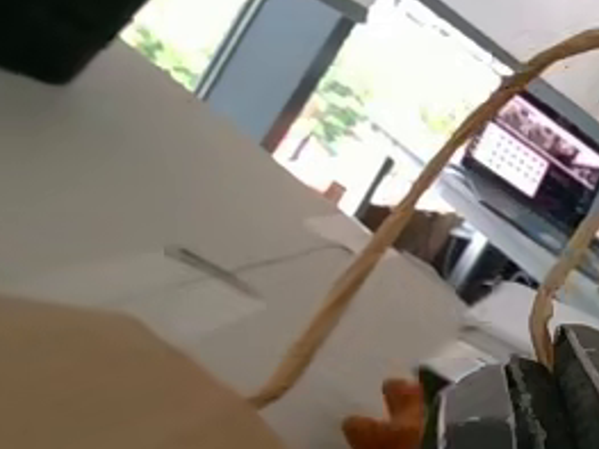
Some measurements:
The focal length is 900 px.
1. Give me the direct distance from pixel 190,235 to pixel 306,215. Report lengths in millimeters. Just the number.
174
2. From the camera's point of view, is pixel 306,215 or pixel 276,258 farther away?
pixel 306,215
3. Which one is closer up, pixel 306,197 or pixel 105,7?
pixel 105,7
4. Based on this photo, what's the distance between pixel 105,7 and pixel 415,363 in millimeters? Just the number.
280
